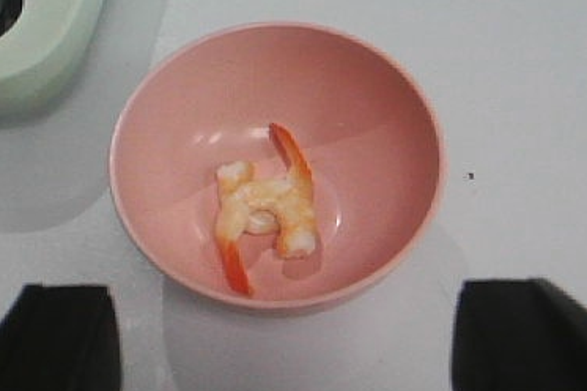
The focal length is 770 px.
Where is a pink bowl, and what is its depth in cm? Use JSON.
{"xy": [362, 123], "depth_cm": 35.7}
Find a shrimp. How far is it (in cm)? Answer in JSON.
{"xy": [276, 204], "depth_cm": 34.3}
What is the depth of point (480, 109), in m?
0.393
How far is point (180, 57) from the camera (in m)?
0.340
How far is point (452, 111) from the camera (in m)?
0.393
